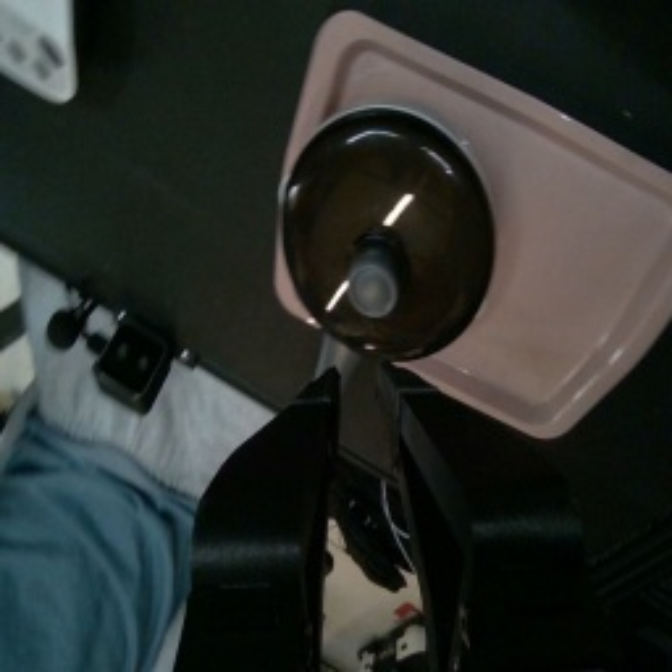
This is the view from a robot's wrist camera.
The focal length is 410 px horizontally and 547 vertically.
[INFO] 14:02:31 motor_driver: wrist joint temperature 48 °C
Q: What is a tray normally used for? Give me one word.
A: Carrying
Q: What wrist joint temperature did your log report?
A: 48 °C
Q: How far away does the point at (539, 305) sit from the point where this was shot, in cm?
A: 25.8
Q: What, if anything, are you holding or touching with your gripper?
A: Possibly the handle between the jaws
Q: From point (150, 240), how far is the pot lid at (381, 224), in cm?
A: 20.4
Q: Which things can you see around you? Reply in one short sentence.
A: I can see a pot with a dark glass lid, a pink tray, a dark table, a white object in the corner and some blue fabric.
